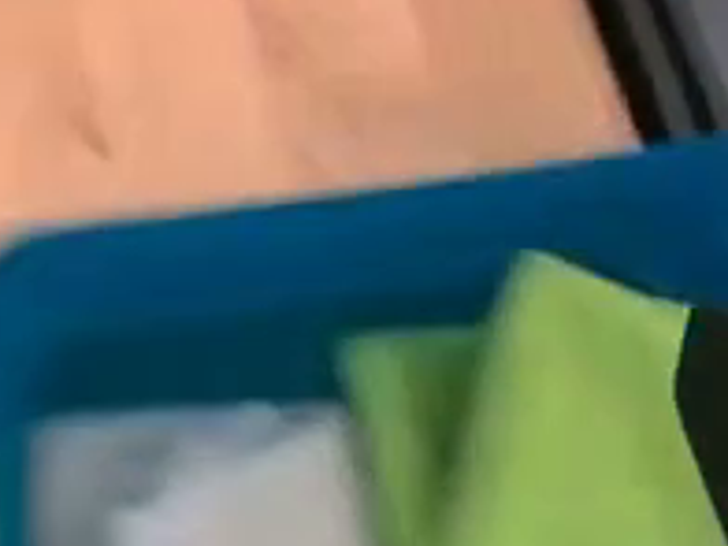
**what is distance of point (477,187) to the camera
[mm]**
293mm

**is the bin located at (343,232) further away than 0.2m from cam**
yes

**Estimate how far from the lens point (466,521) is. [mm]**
275mm

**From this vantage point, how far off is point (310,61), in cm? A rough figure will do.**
32cm

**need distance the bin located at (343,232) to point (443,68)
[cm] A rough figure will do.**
6cm

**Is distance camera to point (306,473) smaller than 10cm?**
no

